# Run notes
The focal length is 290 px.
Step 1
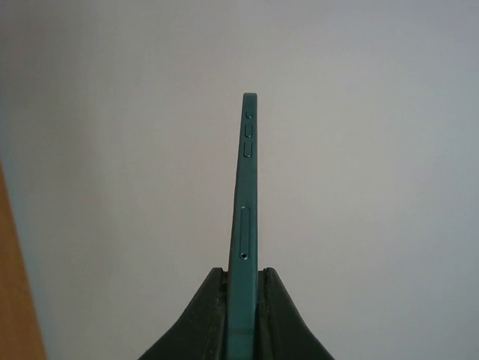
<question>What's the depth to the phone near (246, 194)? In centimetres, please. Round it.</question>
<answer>10 cm</answer>
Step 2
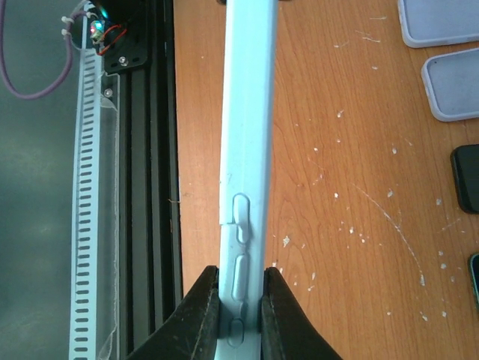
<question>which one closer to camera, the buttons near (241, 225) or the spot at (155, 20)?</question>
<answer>the buttons near (241, 225)</answer>
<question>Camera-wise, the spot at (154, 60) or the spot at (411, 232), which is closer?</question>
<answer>the spot at (411, 232)</answer>
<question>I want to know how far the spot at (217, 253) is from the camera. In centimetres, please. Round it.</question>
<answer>34 cm</answer>
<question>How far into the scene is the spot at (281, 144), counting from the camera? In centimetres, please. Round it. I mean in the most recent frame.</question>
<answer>35 cm</answer>
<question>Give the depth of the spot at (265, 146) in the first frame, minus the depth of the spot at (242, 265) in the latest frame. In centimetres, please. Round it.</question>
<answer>43 cm</answer>
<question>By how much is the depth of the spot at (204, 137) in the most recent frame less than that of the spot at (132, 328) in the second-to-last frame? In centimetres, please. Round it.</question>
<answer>15 cm</answer>
